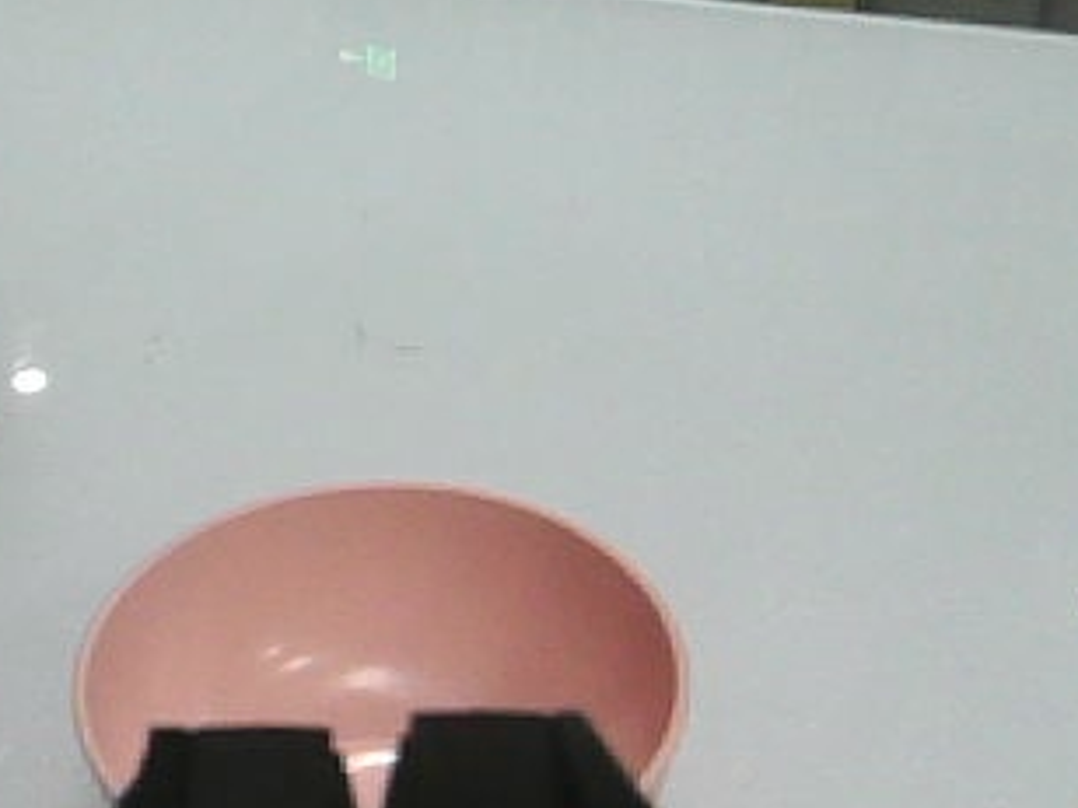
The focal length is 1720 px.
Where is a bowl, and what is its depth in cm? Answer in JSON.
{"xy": [351, 610], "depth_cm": 43.9}
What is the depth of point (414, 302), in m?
0.64
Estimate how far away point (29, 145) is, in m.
0.78
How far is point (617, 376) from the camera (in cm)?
58.8
